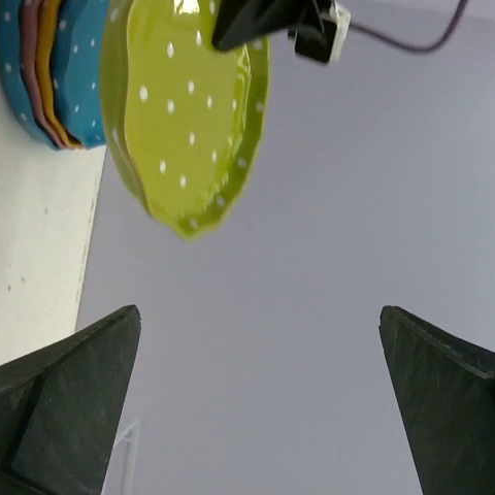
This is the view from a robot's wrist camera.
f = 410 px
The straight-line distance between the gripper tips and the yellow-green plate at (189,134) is 17.8 cm.
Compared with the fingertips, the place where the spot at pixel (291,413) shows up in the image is lower.
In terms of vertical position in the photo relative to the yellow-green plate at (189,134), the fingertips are further down.
